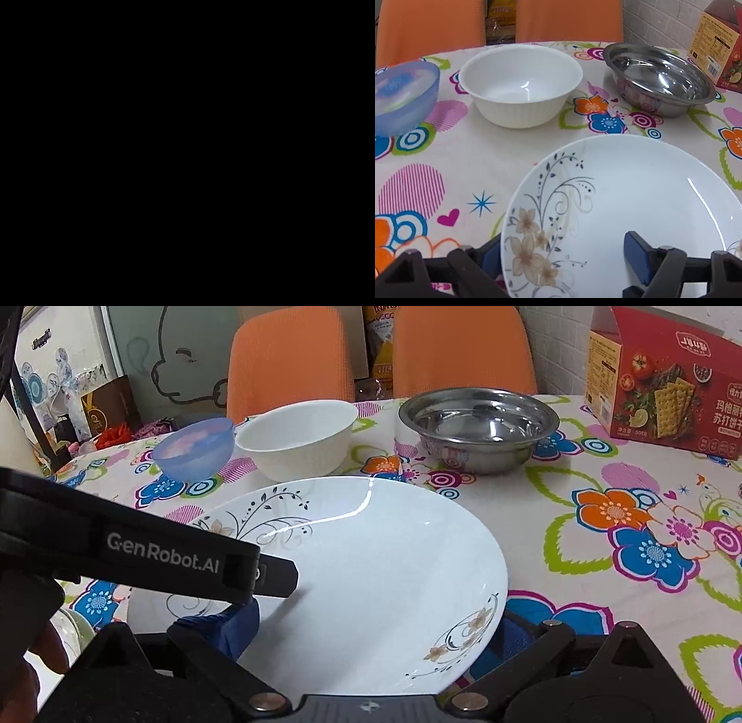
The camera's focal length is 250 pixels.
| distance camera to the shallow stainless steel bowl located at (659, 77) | 30 cm |
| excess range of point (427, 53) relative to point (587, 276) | 53 cm |
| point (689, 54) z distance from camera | 45 cm |
